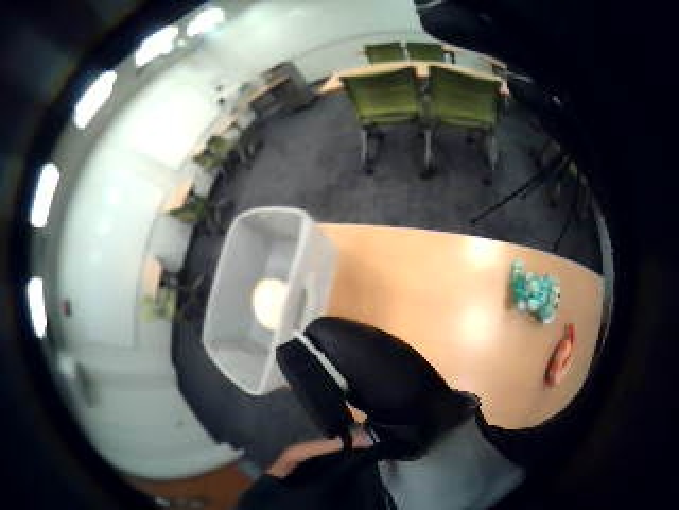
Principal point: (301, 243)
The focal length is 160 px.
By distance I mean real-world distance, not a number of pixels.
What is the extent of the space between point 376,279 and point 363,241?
0.331 feet

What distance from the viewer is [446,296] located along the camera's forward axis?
267 mm

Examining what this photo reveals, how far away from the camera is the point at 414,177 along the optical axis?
1.084 m

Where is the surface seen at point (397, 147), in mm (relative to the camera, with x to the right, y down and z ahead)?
(886, -890, 1240)

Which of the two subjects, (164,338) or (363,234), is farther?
(164,338)

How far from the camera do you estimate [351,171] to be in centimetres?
139.7

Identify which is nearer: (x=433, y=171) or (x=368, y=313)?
(x=368, y=313)

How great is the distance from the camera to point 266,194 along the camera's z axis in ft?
6.088

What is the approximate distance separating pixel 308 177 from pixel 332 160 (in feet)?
0.985

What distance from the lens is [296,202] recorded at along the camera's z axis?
157.1 cm

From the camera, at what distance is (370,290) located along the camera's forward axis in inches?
13.90

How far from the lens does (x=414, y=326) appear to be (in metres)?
0.280

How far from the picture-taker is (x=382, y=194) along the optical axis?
3.863ft

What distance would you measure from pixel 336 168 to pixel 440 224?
3.385ft

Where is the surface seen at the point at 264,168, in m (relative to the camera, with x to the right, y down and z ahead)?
(-0.509, -1.024, 2.087)

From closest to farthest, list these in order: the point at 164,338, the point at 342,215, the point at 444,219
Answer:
the point at 444,219, the point at 342,215, the point at 164,338

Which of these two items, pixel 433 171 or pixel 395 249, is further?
pixel 433 171

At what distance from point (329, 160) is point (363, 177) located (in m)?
0.458

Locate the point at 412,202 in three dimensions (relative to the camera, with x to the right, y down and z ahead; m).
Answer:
(0.809, -0.300, 1.039)

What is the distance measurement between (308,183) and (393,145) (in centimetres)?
91.1

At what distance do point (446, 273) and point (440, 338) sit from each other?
14.3 centimetres

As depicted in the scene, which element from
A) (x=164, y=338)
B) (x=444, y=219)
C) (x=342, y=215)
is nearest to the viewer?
(x=444, y=219)

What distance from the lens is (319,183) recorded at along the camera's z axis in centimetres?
151.6
